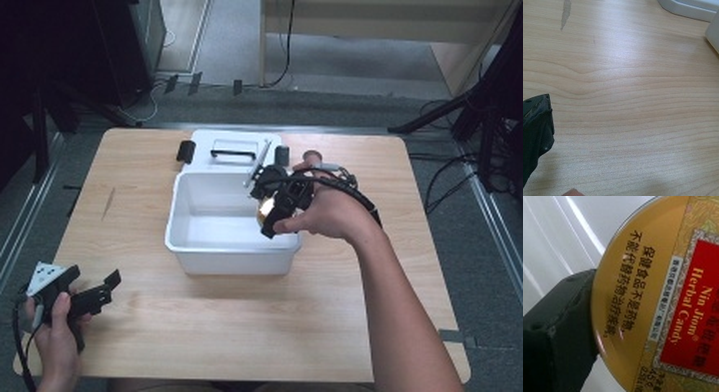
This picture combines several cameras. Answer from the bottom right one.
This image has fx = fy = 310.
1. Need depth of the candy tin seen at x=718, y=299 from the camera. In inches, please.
3.1
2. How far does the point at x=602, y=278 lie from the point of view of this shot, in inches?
3.4
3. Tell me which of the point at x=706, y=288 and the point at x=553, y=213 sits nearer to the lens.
point at x=706, y=288
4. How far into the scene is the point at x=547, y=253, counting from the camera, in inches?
9.3
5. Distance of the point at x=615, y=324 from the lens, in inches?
3.5
